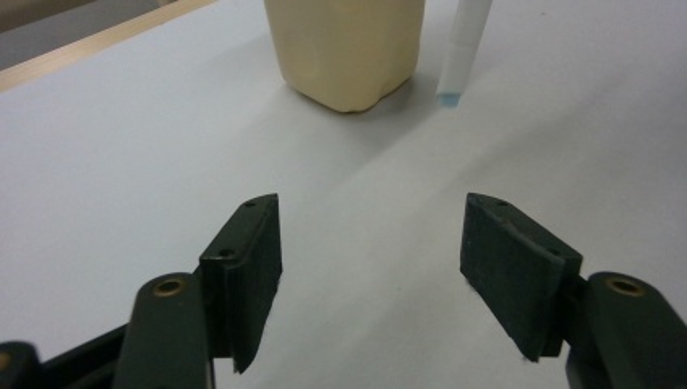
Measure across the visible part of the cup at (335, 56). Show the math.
True span: about 9.7 cm
Edge pixels: (277, 56), (418, 56)
Span in pixels = 418 - 277 = 141 px
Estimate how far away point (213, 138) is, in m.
0.244
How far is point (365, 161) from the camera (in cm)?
22.1
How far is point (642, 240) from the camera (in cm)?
17.4
